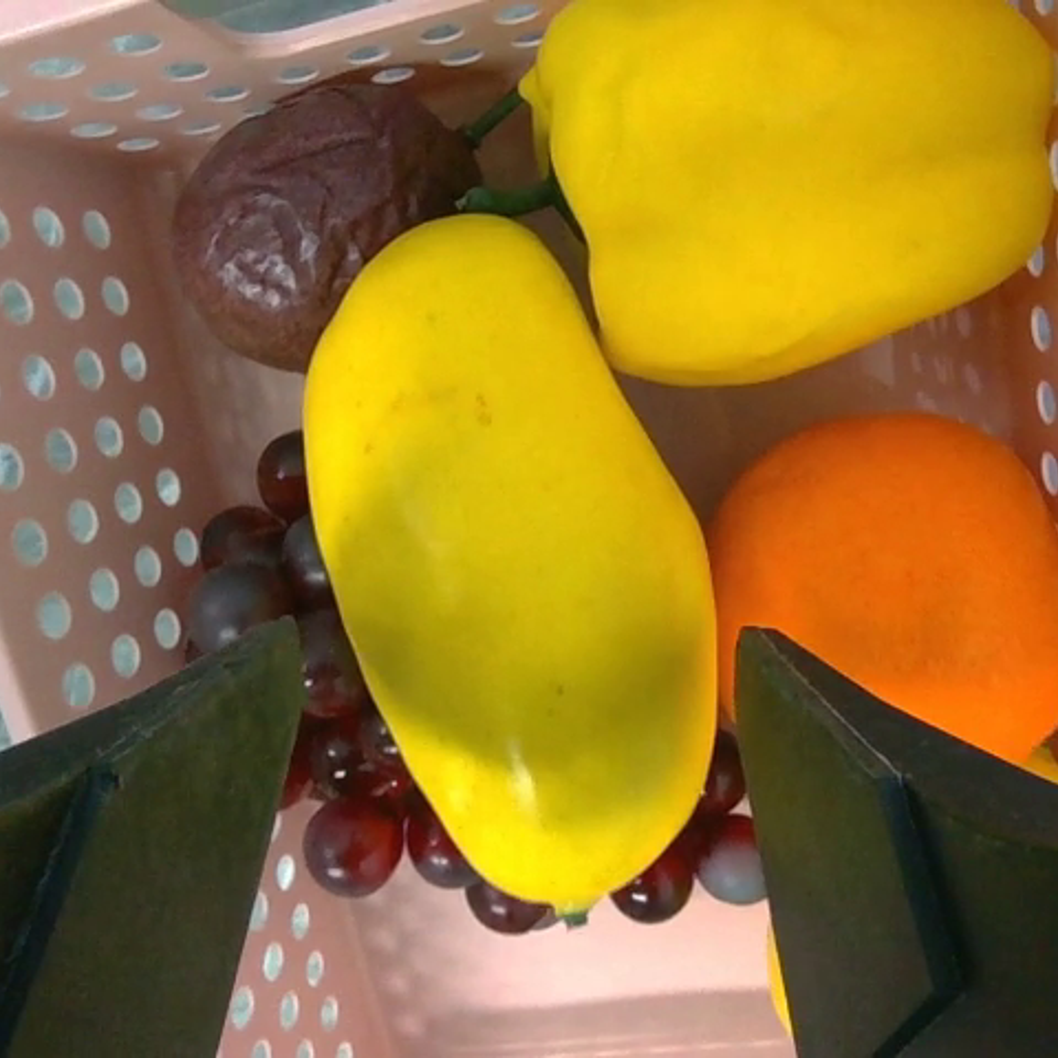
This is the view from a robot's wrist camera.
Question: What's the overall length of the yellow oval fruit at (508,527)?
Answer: 10.6 centimeters

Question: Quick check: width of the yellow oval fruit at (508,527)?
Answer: 5.9 centimeters

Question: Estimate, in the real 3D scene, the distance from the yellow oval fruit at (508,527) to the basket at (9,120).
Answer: 12.1 centimeters

